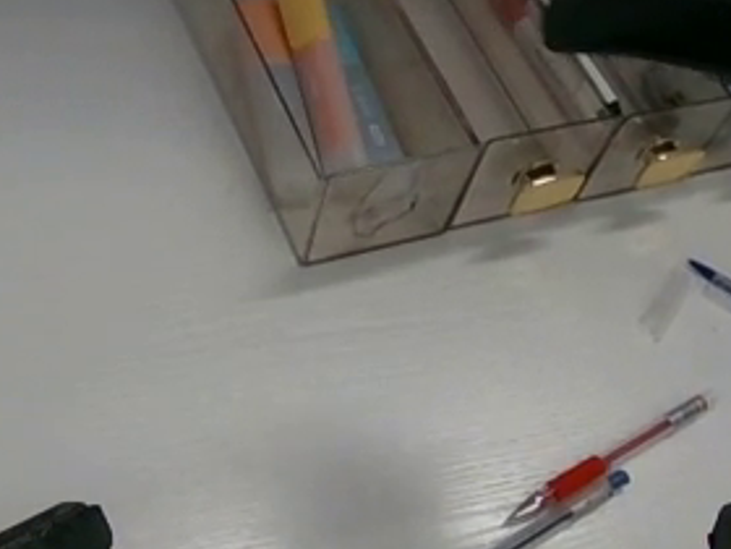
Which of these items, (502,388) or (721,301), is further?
(721,301)

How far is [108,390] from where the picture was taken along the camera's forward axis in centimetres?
42.7

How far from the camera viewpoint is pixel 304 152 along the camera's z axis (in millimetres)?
448

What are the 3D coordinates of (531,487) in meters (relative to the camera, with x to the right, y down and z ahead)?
(0.074, 0.095, 0.445)

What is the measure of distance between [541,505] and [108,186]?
244 mm

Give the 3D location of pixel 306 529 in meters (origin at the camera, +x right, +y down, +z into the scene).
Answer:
(-0.024, 0.104, 0.410)

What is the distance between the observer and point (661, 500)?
1.497ft

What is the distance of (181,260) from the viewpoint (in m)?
0.472

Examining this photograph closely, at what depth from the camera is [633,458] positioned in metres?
0.465

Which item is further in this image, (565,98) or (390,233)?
(565,98)

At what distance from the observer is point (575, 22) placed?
12.48 inches

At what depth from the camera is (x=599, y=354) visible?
1.625 feet

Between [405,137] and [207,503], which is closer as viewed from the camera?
[207,503]

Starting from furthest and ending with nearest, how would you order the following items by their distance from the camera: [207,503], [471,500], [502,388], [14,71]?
[14,71] → [502,388] → [471,500] → [207,503]

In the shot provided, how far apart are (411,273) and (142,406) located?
14.5 cm

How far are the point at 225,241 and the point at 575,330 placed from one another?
0.173m

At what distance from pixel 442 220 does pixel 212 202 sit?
0.109m

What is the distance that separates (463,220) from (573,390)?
0.331ft

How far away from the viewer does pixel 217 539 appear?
40.0 centimetres

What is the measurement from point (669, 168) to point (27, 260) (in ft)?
1.050

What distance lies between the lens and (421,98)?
0.507 m

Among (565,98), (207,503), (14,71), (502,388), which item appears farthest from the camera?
(565,98)

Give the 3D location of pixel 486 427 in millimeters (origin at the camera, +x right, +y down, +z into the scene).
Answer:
(55, 69, 457)
